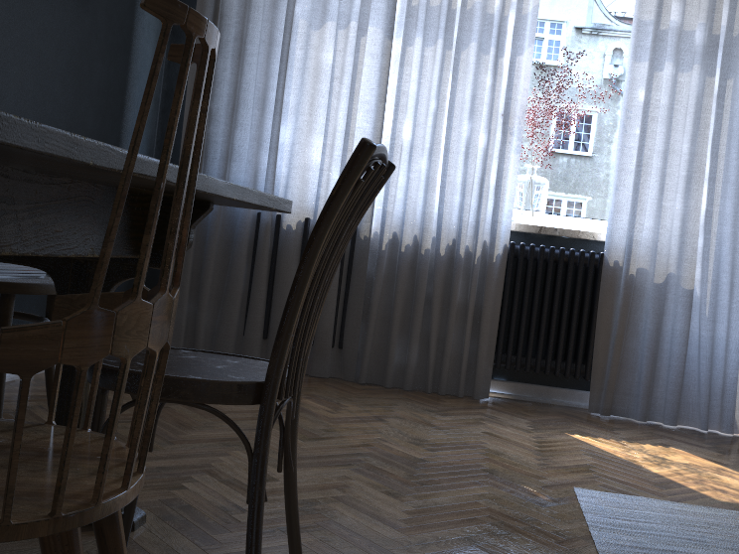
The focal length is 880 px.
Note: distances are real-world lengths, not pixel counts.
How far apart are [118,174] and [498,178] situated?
119 inches

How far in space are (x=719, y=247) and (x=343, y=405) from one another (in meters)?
1.82

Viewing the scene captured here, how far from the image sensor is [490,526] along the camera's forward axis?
2.13 meters

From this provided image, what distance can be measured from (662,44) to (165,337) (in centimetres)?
352

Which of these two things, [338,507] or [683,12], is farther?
[683,12]

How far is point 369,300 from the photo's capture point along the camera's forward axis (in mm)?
4128

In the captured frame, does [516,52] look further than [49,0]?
Yes

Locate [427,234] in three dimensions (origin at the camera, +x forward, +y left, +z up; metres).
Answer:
(4.04, -0.27, 0.19)

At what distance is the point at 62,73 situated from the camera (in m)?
3.44

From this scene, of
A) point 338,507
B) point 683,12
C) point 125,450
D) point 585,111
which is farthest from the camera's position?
point 585,111

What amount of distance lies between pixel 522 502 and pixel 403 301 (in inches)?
70.7

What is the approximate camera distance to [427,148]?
408 cm

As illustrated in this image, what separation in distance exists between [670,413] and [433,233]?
1.34 m

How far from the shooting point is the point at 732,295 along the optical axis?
12.6 feet

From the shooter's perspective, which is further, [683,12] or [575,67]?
[575,67]

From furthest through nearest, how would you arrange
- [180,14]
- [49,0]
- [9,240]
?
1. [49,0]
2. [9,240]
3. [180,14]

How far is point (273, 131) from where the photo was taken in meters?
4.16

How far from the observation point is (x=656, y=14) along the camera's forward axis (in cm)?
389

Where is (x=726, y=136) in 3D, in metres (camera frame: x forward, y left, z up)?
(3.85, -1.59, 0.63)

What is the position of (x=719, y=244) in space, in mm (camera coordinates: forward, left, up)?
(3869, -1565, 144)

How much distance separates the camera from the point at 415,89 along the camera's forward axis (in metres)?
4.08

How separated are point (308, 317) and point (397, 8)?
2861 millimetres

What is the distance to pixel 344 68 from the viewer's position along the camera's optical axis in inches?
164
